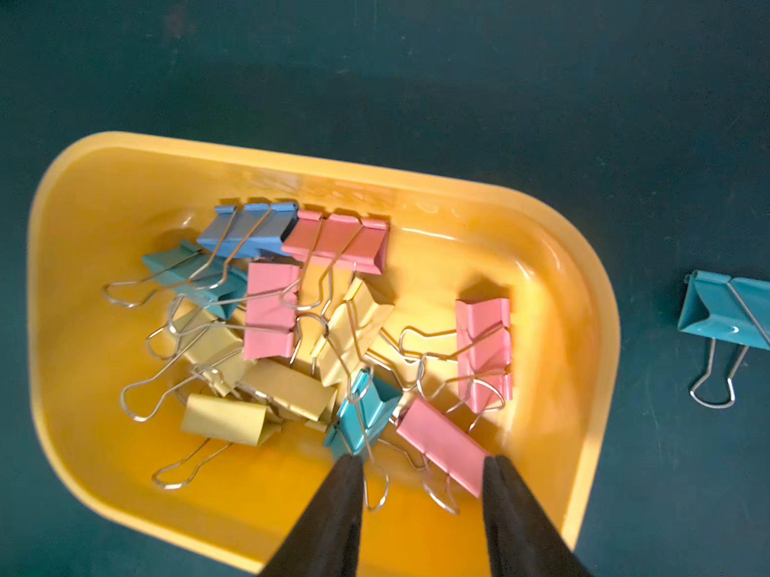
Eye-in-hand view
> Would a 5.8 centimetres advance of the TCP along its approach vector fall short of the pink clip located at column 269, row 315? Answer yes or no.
Yes.
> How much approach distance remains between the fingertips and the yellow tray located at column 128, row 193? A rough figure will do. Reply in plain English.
10 centimetres ahead.
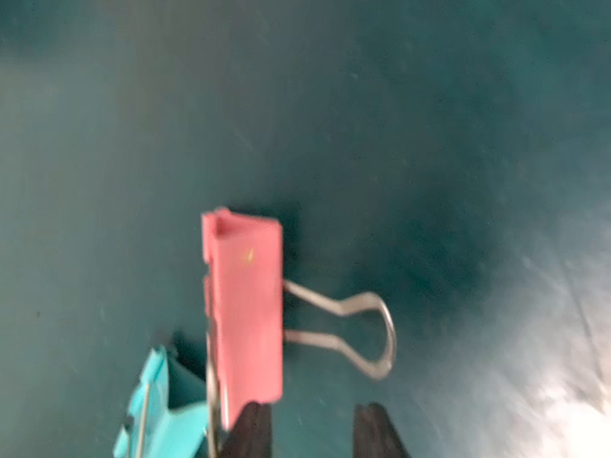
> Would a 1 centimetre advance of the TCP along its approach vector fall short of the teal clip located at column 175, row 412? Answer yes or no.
Yes.
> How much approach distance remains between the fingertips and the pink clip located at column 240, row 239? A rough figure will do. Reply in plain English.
3 centimetres ahead.
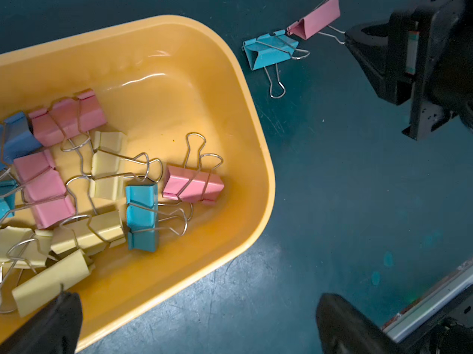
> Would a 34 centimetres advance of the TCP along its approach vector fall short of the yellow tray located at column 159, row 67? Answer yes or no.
No.
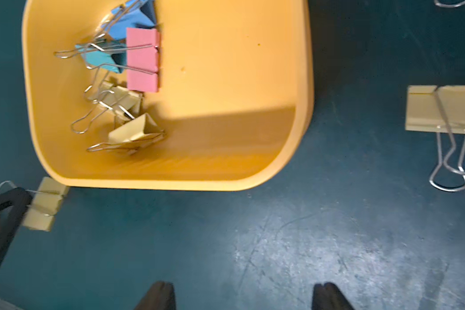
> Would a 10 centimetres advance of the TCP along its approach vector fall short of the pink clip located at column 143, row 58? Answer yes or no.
Yes.
